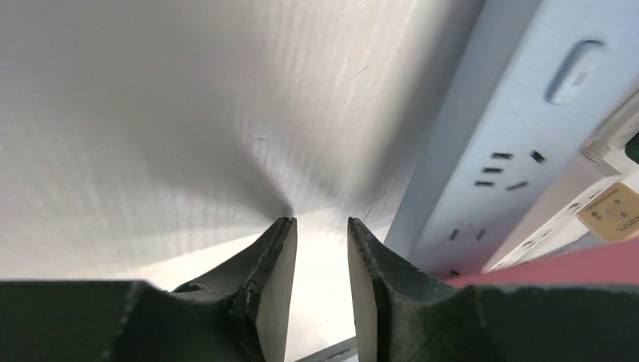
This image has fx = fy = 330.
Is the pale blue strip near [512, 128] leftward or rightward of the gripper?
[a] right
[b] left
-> [a]
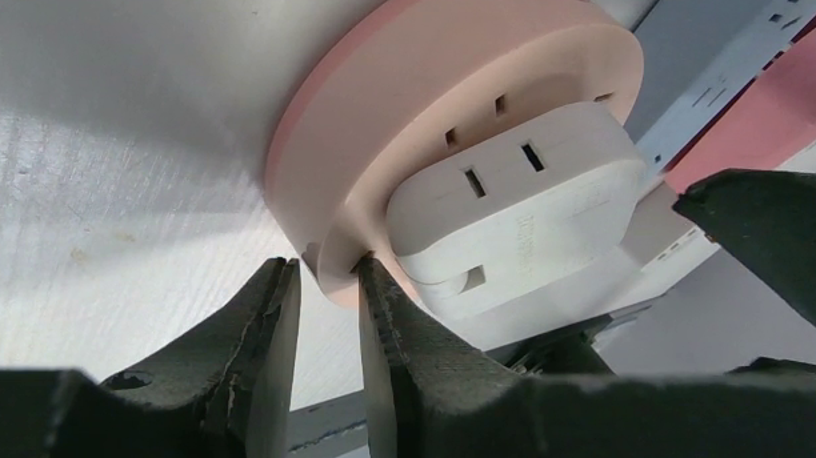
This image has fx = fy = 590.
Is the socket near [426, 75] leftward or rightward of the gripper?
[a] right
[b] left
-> [a]
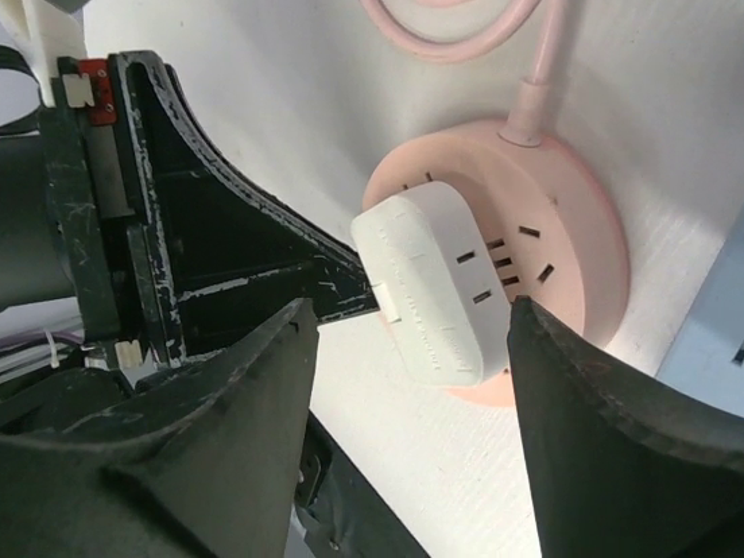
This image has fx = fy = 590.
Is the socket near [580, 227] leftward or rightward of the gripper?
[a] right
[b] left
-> [a]
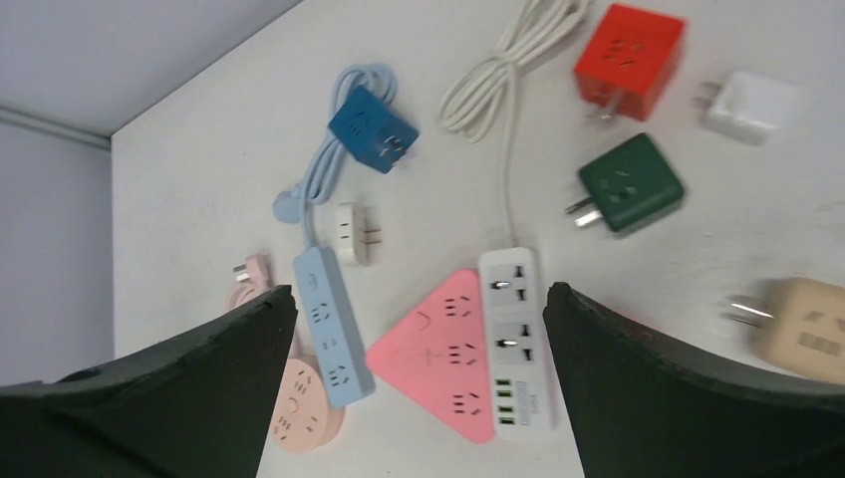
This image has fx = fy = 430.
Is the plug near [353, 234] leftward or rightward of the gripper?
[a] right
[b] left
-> [b]
